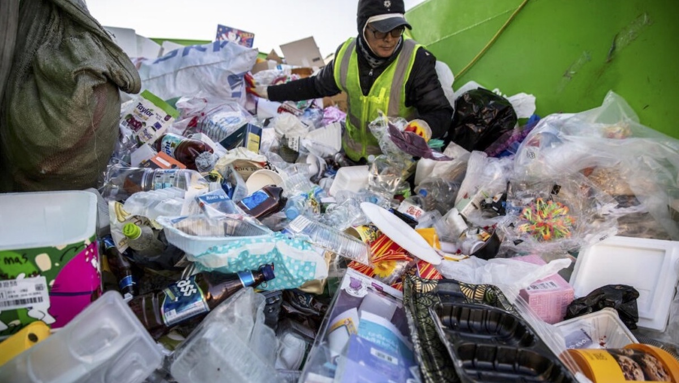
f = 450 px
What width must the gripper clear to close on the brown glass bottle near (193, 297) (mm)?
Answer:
around 62 mm
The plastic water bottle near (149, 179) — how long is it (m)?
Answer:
around 0.225 m
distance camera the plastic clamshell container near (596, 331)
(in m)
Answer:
around 0.803 m
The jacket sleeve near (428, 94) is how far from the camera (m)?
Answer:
around 1.322 m
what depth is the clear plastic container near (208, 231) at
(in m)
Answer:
around 0.795 m
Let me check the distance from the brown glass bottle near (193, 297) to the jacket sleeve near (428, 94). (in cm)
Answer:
around 90.7 cm
